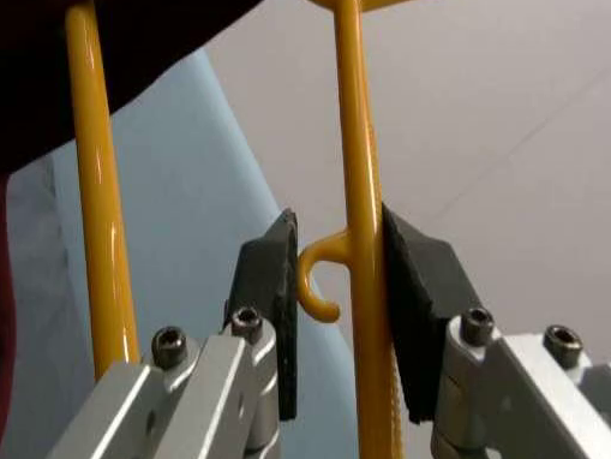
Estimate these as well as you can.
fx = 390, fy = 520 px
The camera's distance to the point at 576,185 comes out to 0.712 m.
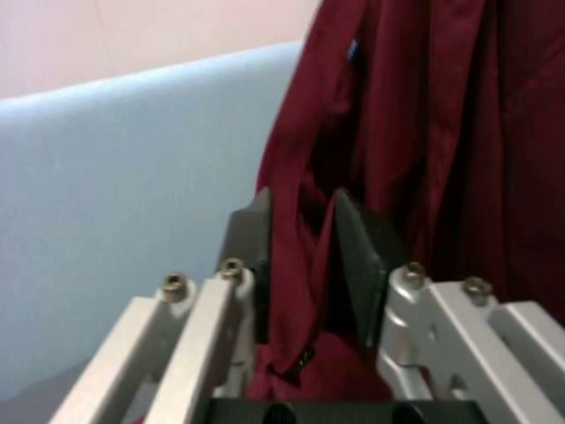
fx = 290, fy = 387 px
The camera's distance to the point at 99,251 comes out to 0.513 m.
